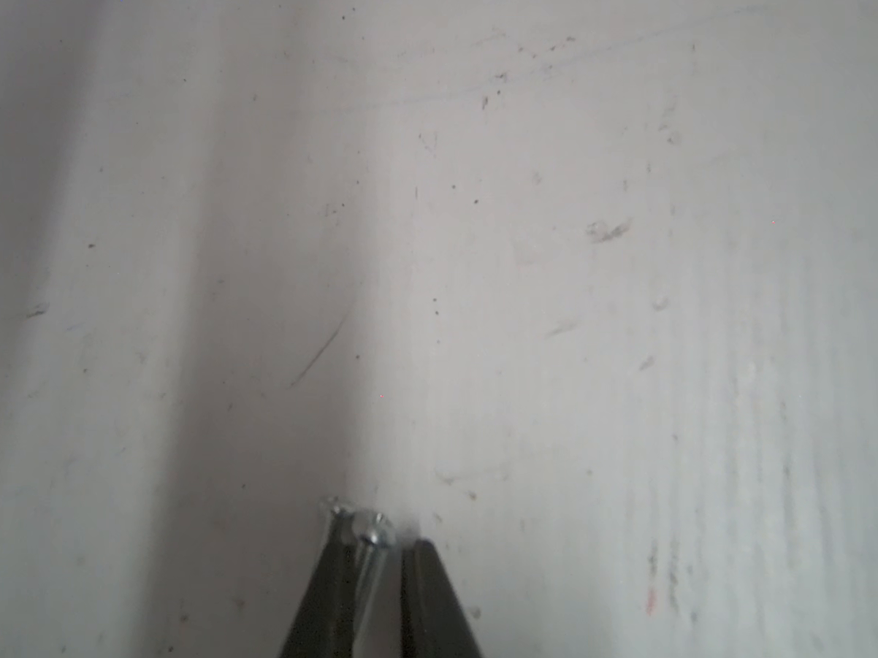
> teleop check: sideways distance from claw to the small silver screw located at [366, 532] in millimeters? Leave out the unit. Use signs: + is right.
-3
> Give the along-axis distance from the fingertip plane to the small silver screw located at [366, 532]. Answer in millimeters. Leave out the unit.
9
